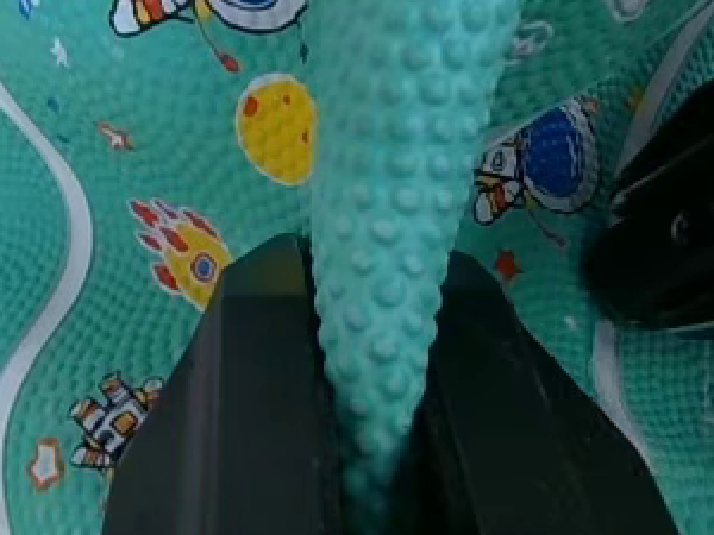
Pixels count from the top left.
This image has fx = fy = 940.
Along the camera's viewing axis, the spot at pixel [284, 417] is 6.1 centimeters out.
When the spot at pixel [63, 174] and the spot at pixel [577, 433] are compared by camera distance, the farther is the spot at pixel [63, 174].
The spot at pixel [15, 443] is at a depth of 12.1 centimeters.
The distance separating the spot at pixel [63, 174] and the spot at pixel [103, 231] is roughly 0.9 centimeters.
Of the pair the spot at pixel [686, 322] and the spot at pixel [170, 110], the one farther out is the spot at pixel [686, 322].
